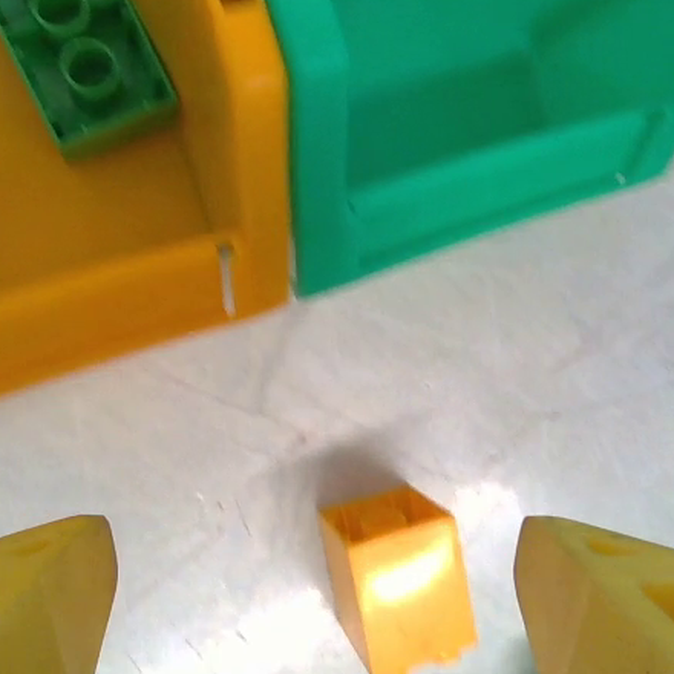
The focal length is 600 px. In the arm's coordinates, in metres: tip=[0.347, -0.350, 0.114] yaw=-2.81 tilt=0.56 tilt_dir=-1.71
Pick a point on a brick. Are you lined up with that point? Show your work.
Brick: at (392, 579)
Where the gripper would land: (232, 450)
Gap right in the picture ≈ 0.039 m
Gap up in the picture ≈ -0.032 m
Picture right, in the arm's axes = (cos(yaw), sin(yaw)) = (cos(-2.81), sin(-2.81)) = (-0.946, -0.326)
Picture up, in the arm's axes = (-sin(yaw), cos(yaw)) = (0.326, -0.946)
Move = gap right × picture right + gap up × picture up = 0.039 × (-0.946, -0.326) + (-0.032) × (0.326, -0.946) = (-0.047, 0.018) m
Goal = tip + move = (0.347, -0.350) + (-0.047, 0.018) = (0.300, -0.332) m
Length of the move = √((-0.047)² + 0.018²) = 0.050 m
Lined up (within 0.02 m)? 0.050 ≥ 0.02, so no
